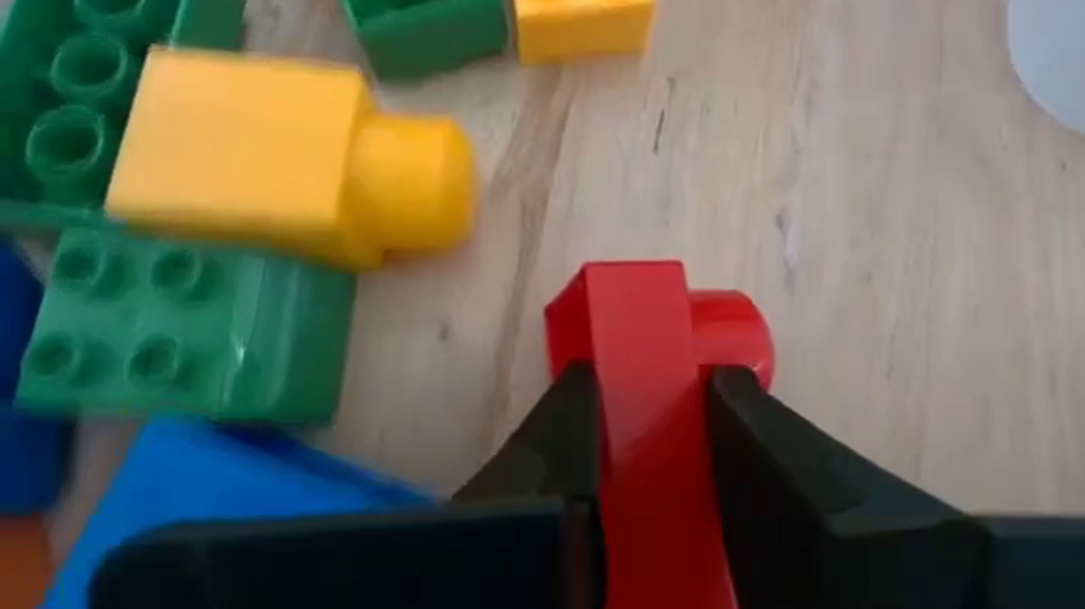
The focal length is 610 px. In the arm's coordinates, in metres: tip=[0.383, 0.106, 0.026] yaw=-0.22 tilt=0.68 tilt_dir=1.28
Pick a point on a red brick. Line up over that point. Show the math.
Red brick: at (651, 348)
Going straight down, the gripper lands at: (663, 388)
Error right in the image ≈ -0.003 m
Error up in the image ≈ 0.004 m
Image right, in the arm's axes = (cos(yaw), sin(yaw)) = (cos(-0.22), sin(-0.22)) = (0.976, -0.218)
Image up, in the arm's axes = (-sin(yaw), cos(yaw)) = (0.218, 0.976)
Move = error right · image right + error up · image up = -0.003 · (0.976, -0.218) + 0.004 · (0.218, 0.976) = (-0.002, 0.005) m
Goal = tip + move = (0.383, 0.106) + (-0.002, 0.005) = (0.381, 0.111) m
Distance to move = √((-0.002)² + 0.005²) = 0.005 m
Already lined up (within 0.02 m)? 0.005 < 0.02, so yes
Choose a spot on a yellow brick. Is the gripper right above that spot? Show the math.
Yellow brick: at (284, 179)
Going straight down, the gripper lands at: (663, 388)
Error right in the image ≈ -0.064 m
Error up in the image ≈ 0.032 m
Image right, in the arm's axes = (cos(yaw), sin(yaw)) = (cos(-0.22), sin(-0.22)) = (0.976, -0.218)
Image up, in the arm's axes = (-sin(yaw), cos(yaw)) = (0.218, 0.976)
Move = error right · image right + error up · image up = -0.064 · (0.976, -0.218) + 0.032 · (0.218, 0.976) = (-0.055, 0.045) m
Goal = tip + move = (0.383, 0.106) + (-0.055, 0.045) = (0.328, 0.151) m
Distance to move = √((-0.055)² + 0.045²) = 0.071 m
Lined up (within 0.02 m)? 0.071 ≥ 0.02, so no
